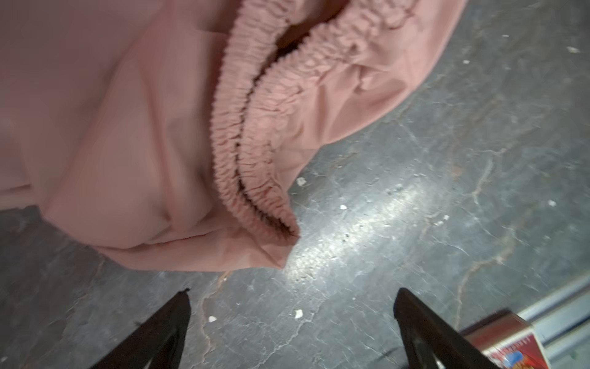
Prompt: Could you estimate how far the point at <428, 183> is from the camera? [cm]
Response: about 18.6 centimetres

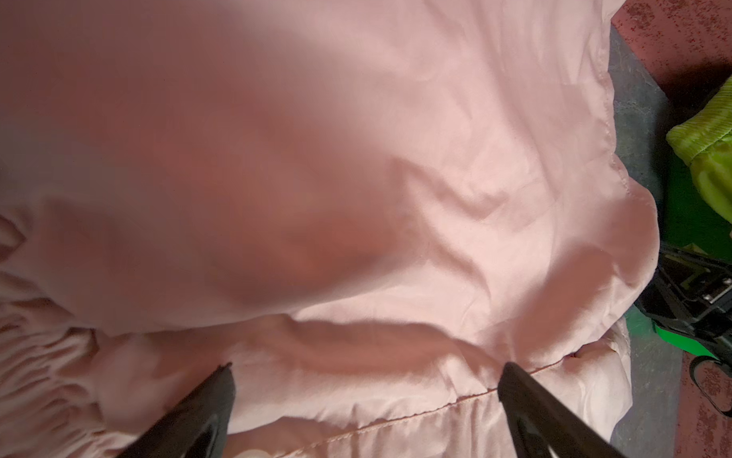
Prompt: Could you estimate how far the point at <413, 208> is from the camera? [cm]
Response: about 15.9 centimetres

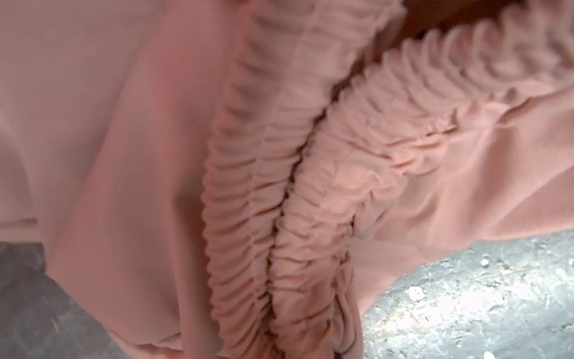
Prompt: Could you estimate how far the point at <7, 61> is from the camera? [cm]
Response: about 14.3 centimetres

